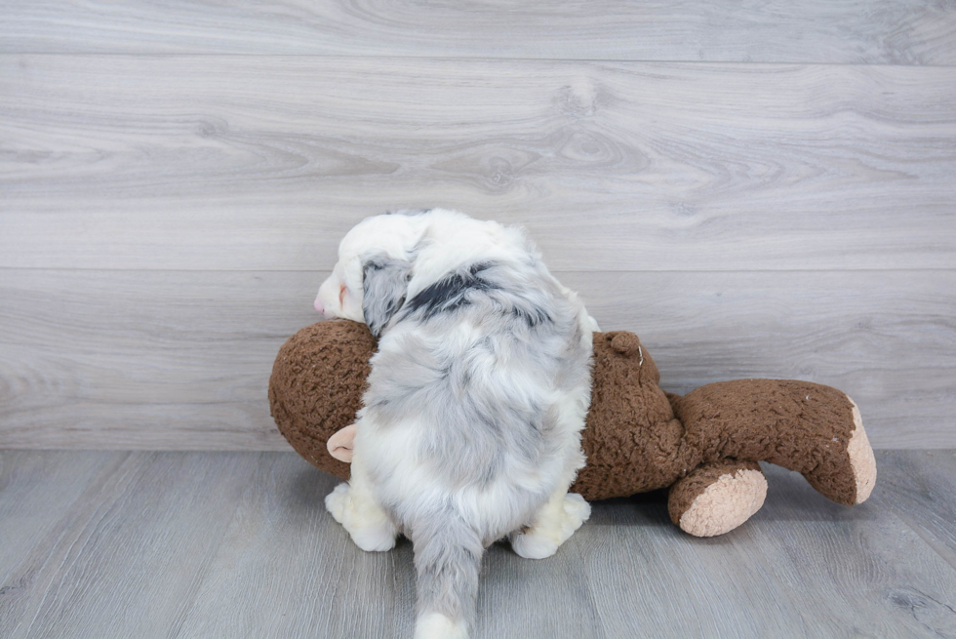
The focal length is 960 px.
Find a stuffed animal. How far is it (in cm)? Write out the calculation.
Location: (616, 427)
Edge pixels: (269, 383), (874, 461)
Size in the image = √((874 - 269)² + (461 - 383)²) = 610 px
Physical size ≈ 50.0 cm
Distance from the camera = focal length · physical size / size in the image = 960 · 50.0 / 610 = 78.7 cm
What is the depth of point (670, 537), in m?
0.789
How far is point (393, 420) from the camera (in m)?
0.704
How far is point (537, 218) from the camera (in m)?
0.871
